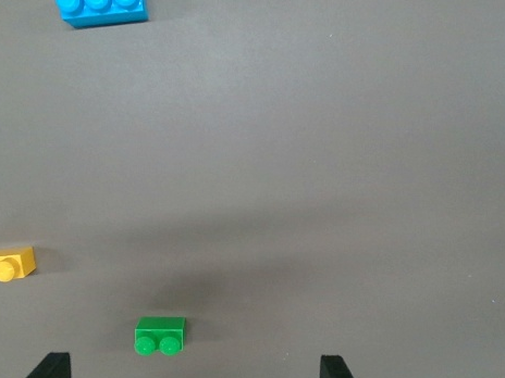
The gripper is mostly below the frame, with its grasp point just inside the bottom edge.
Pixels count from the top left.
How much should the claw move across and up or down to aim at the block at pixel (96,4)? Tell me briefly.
Shift 13.2cm left and 25.6cm up.

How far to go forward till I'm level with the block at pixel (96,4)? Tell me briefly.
Estimated 32.2cm.

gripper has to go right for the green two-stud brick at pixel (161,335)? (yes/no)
no

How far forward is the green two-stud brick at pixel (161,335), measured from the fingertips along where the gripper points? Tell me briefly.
Something like 36.9cm.

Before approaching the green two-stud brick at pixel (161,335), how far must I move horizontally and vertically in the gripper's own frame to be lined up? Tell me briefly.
Shift 7.1cm left and 13.9cm down.

